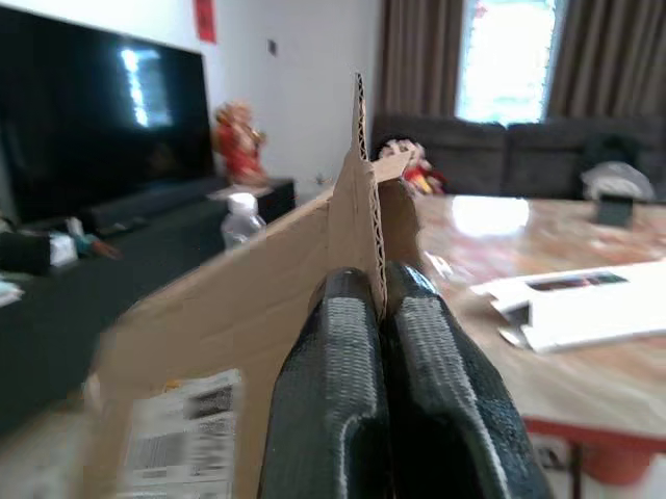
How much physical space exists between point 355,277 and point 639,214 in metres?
1.113

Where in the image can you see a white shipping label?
[171, 442]

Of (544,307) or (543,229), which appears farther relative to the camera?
(543,229)

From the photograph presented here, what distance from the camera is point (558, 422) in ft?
1.073

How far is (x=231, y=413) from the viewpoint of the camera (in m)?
0.140

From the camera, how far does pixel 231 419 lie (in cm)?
13.9

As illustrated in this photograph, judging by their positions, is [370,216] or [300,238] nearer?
[370,216]

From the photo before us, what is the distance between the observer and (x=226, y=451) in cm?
13.4

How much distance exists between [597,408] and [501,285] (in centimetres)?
18.5

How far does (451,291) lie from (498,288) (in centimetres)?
7.1

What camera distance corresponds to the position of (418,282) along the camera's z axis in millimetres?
81

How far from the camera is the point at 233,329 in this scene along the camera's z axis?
0.152 meters

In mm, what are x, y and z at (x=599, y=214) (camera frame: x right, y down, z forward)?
(564, -70, 899)

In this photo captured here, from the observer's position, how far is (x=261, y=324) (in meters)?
0.145

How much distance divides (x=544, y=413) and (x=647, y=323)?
206 millimetres

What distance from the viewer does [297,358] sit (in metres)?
0.064

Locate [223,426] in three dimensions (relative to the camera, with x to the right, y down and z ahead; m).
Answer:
(-0.038, 0.060, 0.140)

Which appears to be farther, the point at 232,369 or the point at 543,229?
the point at 543,229
